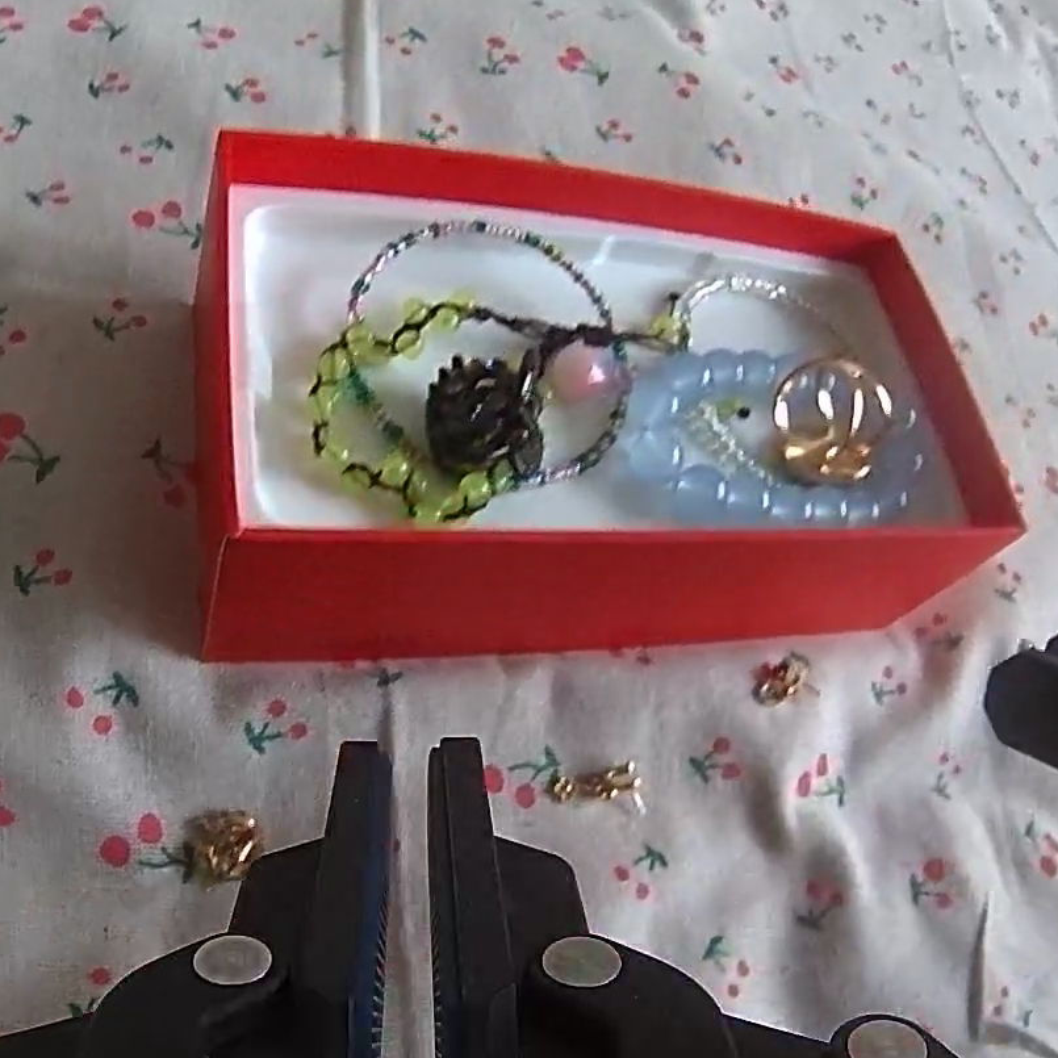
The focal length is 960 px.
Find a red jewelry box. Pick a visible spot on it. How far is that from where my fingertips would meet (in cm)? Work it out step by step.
Where the fingertips would meet: at (419, 754), depth ≈ 13.1 cm
Red jewelry box: at (284, 594), depth ≈ 16.6 cm
Ahead = object depth - fingertip depth = 16.6 - 13.1 = 3.5 cm
Right of the fingertips ≈ -2.4 cm
Down from the fingertips ≈ -1.9 cm
Straight-line distance = √(ahead² + right² + down²) = √(3.5² + (-2.4)² + (-1.9)²) = 4.6 cm
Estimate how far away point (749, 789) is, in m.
0.209
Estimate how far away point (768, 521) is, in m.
0.195
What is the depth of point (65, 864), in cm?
16.5
